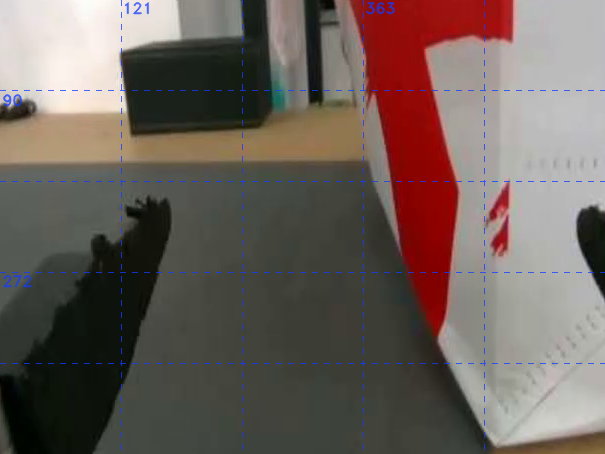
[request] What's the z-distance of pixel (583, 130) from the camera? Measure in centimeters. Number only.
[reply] 17.8
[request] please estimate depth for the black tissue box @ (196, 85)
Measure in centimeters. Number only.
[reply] 72.1
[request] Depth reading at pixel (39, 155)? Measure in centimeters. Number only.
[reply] 70.9
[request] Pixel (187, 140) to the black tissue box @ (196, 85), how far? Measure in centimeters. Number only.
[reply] 6.5
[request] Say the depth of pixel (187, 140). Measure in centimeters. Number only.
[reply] 70.9
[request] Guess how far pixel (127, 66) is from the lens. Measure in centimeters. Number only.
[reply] 72.3
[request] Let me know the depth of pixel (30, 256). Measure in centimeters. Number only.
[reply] 44.7
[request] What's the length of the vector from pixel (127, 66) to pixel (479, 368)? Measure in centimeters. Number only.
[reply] 64.8
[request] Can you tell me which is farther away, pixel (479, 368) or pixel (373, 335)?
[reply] pixel (373, 335)
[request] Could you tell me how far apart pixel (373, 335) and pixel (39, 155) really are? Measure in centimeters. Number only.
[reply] 59.3
